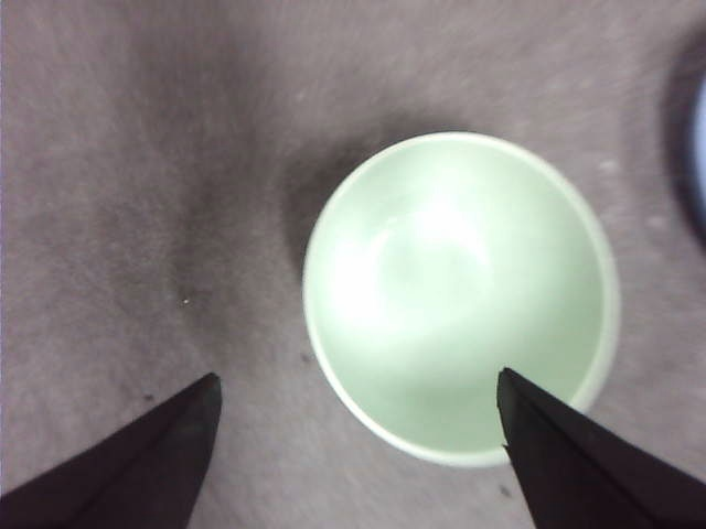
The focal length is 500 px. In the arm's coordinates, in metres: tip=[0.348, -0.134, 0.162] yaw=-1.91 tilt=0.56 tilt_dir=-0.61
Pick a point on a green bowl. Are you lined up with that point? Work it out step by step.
Green bowl: at (459, 261)
Going straight down, the gripper lands at: (331, 374)
Gap right in the image ≈ 0.071 m
Gap up in the image ≈ 0.055 m
Image right, in the arm's axes = (cos(yaw), sin(yaw)) = (cos(-1.91), sin(-1.91)) = (-0.333, -0.943)
Image up, in the arm's axes = (-sin(yaw), cos(yaw)) = (0.943, -0.333)
Move = gap right · image right + gap up · image up = 0.071 · (-0.333, -0.943) + 0.055 · (0.943, -0.333) = (0.028, -0.085) m
New position = tip + move = (0.348, -0.134) + (0.028, -0.085) = (0.376, -0.219) m
Distance to move = √(0.028² + (-0.085)²) = 0.089 m
Lined up (within 0.02 m)? 0.089 ≥ 0.02, so no
